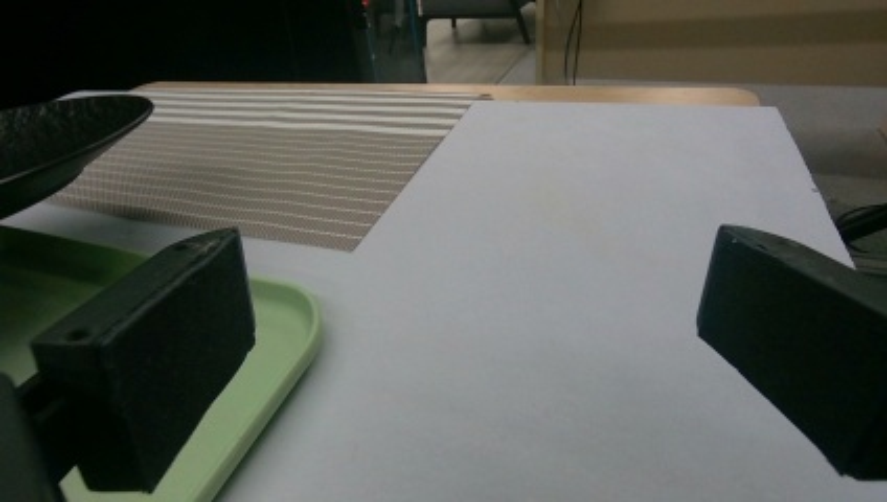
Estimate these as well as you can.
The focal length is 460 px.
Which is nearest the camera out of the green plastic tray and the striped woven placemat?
The green plastic tray
